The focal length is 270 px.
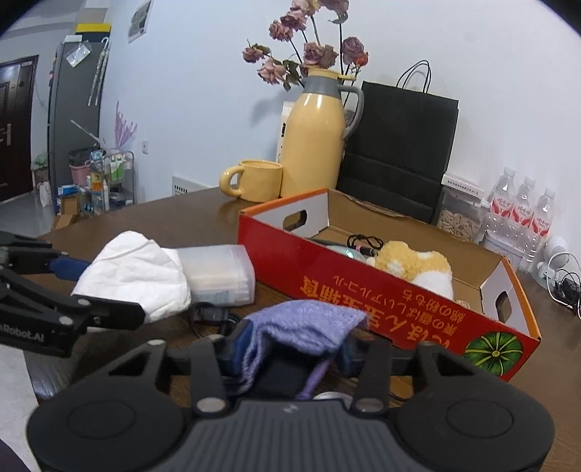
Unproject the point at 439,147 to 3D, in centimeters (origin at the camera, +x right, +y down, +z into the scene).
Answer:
(32.7, -25.3, 49.3)

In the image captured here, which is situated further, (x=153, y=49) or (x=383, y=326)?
(x=153, y=49)

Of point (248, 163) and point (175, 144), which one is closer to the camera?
point (248, 163)

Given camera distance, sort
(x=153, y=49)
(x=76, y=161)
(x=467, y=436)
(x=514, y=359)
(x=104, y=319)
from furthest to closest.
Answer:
(x=76, y=161) > (x=153, y=49) > (x=514, y=359) > (x=104, y=319) > (x=467, y=436)

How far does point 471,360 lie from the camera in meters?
0.193

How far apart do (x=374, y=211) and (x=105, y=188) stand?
5.780ft

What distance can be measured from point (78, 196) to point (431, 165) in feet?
7.575

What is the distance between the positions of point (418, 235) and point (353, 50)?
17.20 inches

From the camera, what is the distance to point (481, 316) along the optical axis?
178 millimetres

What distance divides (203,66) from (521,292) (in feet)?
4.460

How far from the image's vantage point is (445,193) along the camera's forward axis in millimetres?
514

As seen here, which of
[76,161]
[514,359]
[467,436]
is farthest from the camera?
[76,161]

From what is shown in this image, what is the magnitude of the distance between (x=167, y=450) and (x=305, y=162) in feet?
1.867

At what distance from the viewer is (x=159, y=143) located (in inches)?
51.33

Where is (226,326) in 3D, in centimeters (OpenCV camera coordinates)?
(-5.4, 5.4, 21.7)

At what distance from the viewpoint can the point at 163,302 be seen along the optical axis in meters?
0.173

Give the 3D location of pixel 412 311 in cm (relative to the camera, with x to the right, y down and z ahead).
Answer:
(10.3, 4.2, 21.2)

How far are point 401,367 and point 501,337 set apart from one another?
0.166 metres

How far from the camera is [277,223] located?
34.0 centimetres

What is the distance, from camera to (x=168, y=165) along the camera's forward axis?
4.254 ft

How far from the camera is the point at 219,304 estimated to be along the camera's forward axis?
233 mm

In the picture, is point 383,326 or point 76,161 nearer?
point 383,326

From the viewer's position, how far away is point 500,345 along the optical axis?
174 mm
